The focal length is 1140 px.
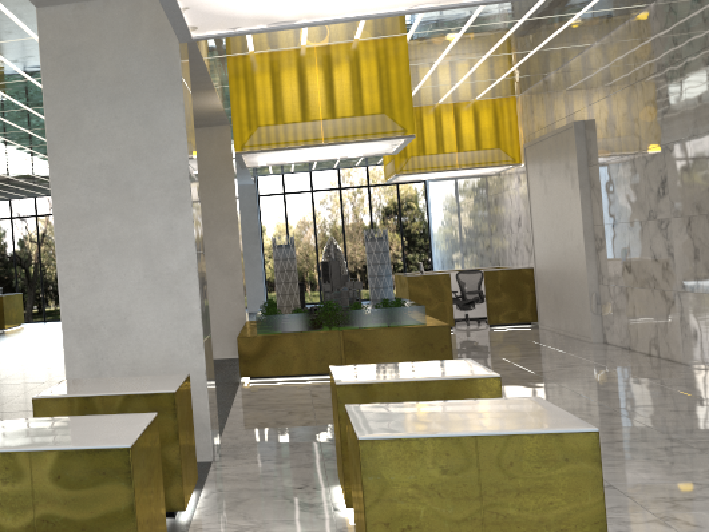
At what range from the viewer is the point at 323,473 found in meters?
12.2

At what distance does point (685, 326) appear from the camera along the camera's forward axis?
2098 cm

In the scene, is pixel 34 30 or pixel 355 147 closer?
pixel 34 30

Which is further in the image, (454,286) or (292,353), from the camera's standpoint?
(454,286)

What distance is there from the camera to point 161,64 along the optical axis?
511 inches

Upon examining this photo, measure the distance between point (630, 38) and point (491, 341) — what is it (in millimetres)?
7978

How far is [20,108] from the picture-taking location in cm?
2399

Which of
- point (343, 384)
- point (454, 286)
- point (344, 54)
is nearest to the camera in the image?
point (343, 384)

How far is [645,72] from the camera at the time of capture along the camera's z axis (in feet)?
71.6

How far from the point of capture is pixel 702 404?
1642cm

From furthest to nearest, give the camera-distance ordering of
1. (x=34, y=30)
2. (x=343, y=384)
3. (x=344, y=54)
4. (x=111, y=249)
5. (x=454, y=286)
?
(x=454, y=286), (x=344, y=54), (x=34, y=30), (x=111, y=249), (x=343, y=384)

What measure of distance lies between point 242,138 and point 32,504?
47.4ft

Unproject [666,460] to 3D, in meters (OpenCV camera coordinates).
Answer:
(2.83, 1.88, 12.55)

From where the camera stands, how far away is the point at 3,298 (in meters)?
45.9

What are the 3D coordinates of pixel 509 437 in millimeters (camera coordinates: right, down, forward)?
(816, 976, 7102)

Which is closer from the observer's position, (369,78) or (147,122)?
(147,122)

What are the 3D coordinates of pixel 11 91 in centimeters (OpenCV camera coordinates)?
(-647, -344, 2159)

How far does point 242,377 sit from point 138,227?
960 centimetres

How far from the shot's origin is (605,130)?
2454cm

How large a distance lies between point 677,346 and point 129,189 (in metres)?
11.6

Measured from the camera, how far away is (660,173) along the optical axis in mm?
21529

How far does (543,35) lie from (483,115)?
9149 millimetres

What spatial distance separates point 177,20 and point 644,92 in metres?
14.5
